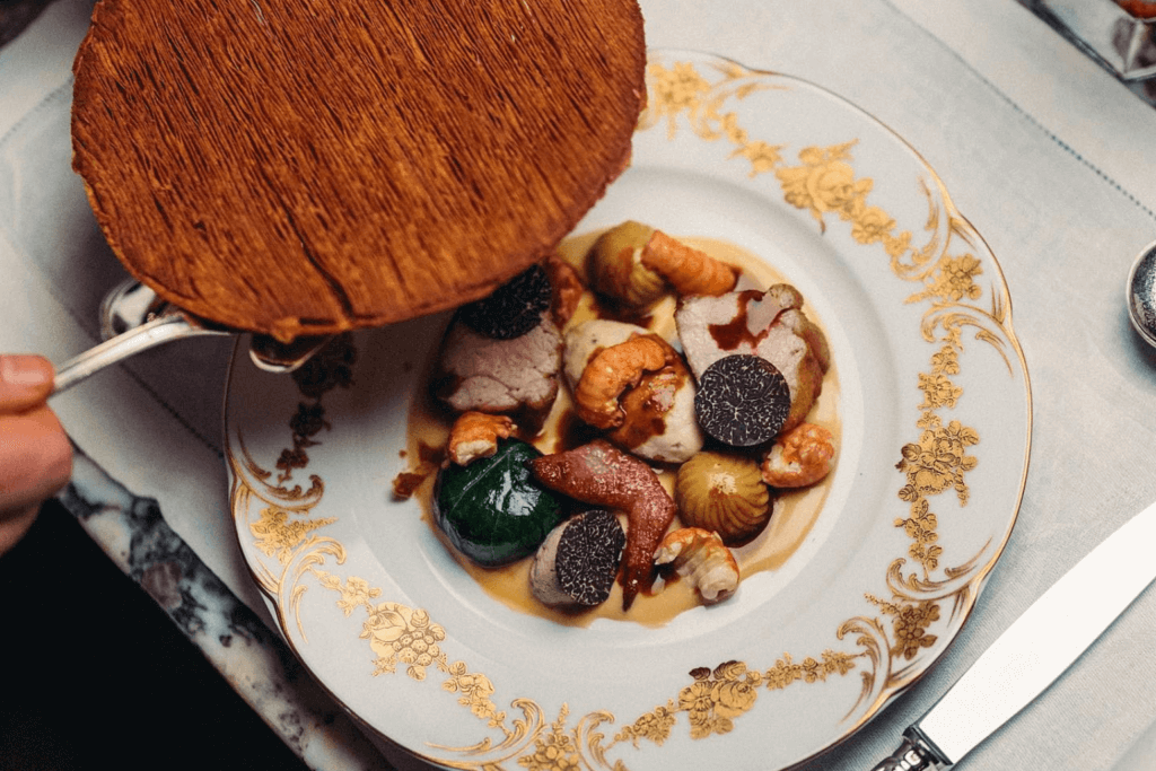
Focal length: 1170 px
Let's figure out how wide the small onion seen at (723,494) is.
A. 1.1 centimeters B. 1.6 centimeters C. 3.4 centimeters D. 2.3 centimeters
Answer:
C
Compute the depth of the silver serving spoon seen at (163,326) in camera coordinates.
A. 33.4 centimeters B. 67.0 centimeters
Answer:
A
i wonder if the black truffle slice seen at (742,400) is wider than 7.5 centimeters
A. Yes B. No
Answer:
B
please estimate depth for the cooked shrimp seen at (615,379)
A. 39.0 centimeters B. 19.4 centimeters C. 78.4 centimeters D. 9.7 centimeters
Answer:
A
